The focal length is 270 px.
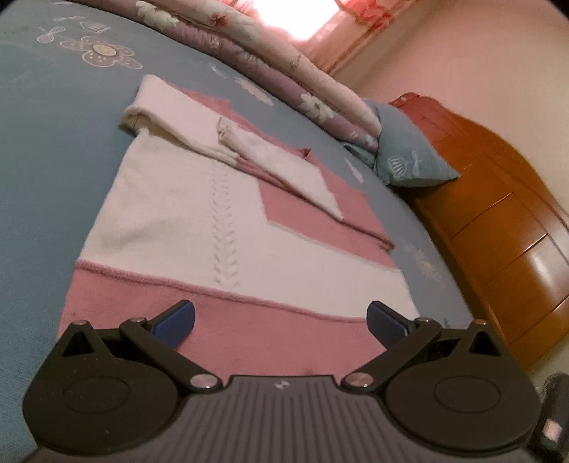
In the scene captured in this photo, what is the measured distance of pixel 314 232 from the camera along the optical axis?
1.056ft

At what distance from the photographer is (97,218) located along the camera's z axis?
0.14 m

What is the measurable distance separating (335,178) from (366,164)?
2.264 feet

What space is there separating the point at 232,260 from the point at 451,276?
939 millimetres

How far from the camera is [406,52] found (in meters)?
1.74

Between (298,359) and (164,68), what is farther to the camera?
(164,68)

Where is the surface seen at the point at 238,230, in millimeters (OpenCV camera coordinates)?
(-37, -9, 230)

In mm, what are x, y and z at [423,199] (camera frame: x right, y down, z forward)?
(673, -194, 1115)

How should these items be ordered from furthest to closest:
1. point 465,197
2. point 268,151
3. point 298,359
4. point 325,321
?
1. point 465,197
2. point 268,151
3. point 325,321
4. point 298,359

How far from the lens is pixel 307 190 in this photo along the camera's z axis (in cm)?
37.8

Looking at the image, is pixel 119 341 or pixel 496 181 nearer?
pixel 119 341

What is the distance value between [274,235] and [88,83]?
0.30 meters

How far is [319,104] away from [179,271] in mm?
980

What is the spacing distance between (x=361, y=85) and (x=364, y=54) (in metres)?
0.33

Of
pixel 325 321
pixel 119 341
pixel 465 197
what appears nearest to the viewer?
pixel 119 341

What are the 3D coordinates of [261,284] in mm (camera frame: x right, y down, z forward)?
(-15, 34, 205)

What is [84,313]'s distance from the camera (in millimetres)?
102

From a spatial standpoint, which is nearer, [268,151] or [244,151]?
[244,151]

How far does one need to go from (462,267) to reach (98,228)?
1107 millimetres

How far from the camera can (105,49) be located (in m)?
0.30

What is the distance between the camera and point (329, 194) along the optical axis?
0.43 metres

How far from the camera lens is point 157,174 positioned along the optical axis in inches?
7.91

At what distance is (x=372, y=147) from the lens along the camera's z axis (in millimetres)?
1103
